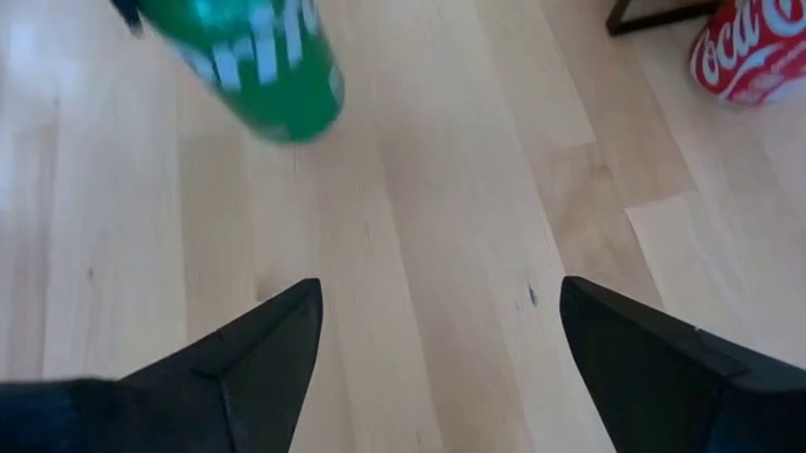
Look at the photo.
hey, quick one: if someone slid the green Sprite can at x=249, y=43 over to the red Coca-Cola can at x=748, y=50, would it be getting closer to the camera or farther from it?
farther
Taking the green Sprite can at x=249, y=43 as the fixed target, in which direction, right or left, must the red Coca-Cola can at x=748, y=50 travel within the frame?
left
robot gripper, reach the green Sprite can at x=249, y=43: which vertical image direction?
up
